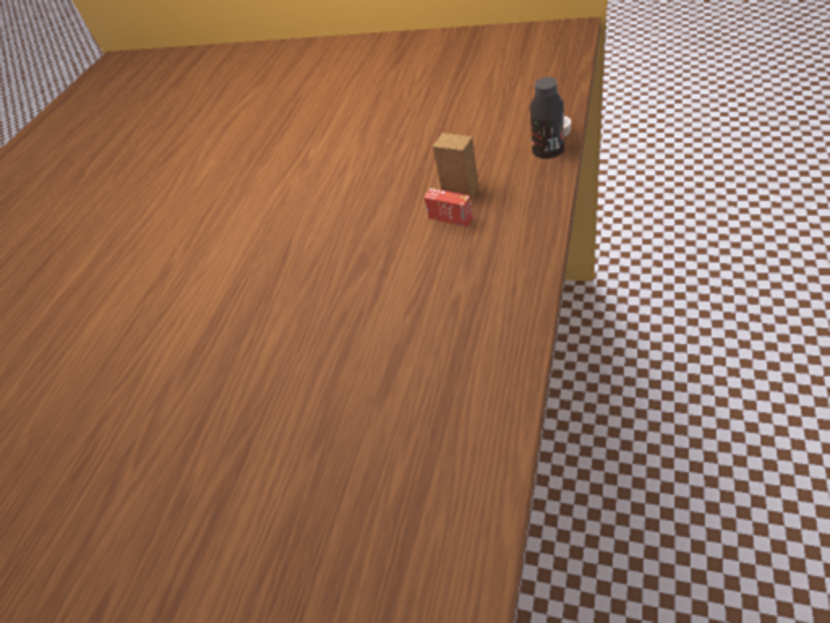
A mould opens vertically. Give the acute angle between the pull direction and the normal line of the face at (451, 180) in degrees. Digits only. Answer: 90
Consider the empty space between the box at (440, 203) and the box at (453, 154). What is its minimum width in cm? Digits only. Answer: 3
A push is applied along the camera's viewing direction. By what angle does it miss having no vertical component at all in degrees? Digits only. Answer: 48
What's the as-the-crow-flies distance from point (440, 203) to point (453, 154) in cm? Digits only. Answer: 7
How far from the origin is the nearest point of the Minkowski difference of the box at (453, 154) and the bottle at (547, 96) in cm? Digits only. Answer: 10
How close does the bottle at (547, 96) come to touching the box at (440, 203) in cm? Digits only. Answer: 15
